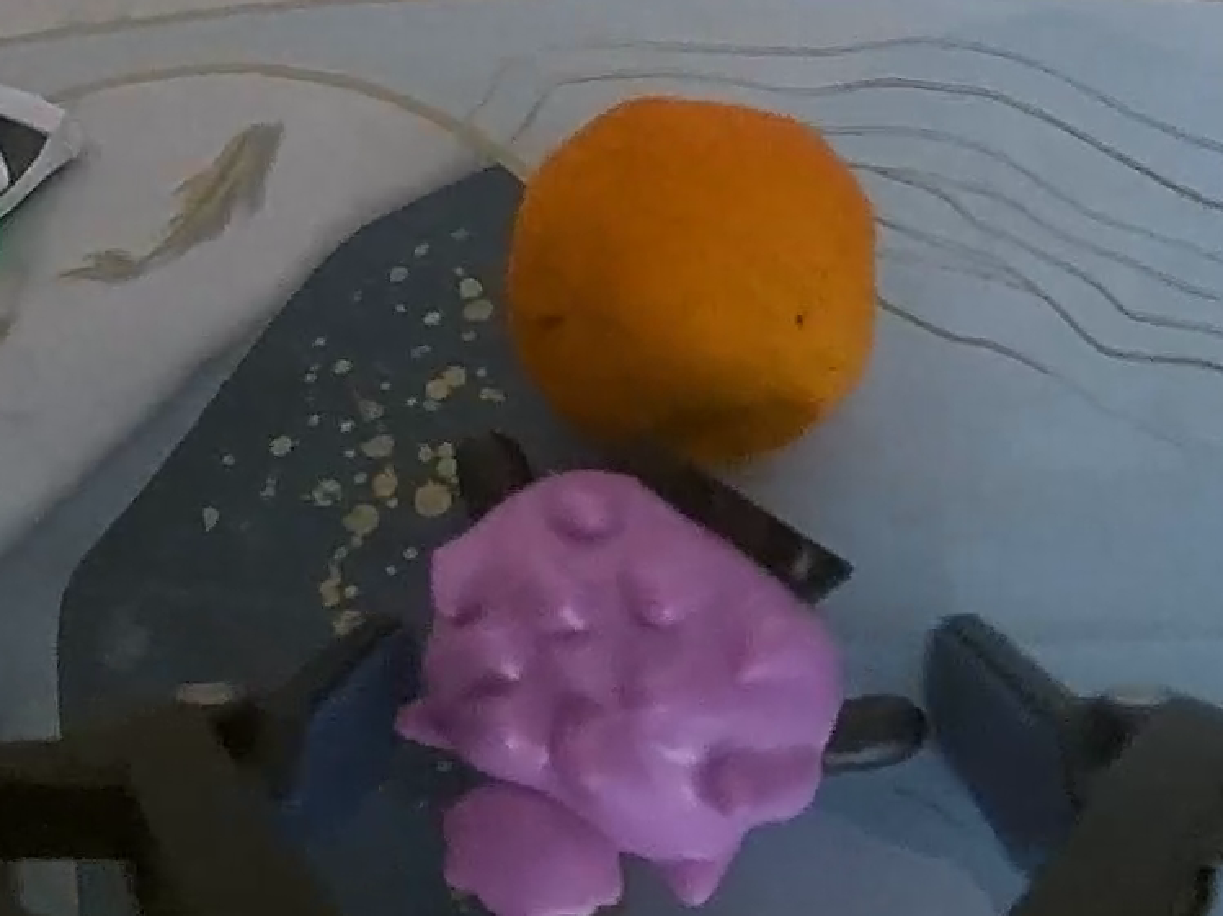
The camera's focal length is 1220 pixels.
The distance from the camera to the orange is 15.1cm.
A gripper closing on the purple bumpy toy needs an opening of about 4.4cm.
